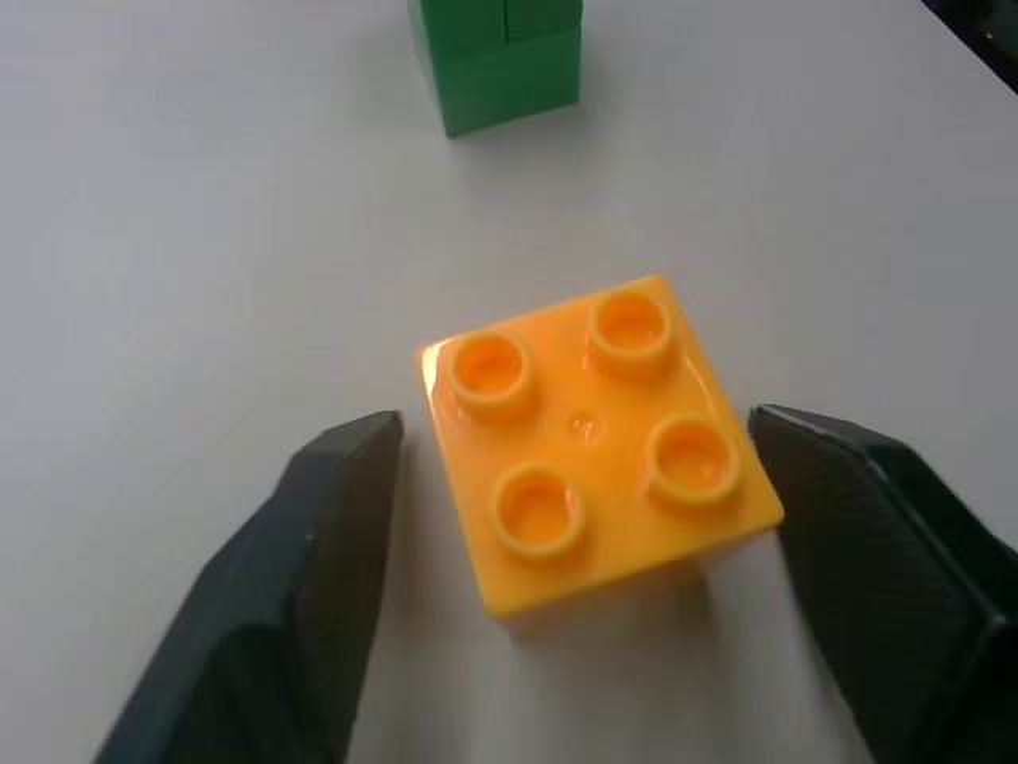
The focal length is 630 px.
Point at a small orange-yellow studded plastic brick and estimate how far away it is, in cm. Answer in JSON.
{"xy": [602, 465], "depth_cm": 7.5}
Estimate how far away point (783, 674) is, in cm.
8.4
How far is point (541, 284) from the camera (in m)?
0.115
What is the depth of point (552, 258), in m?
0.118
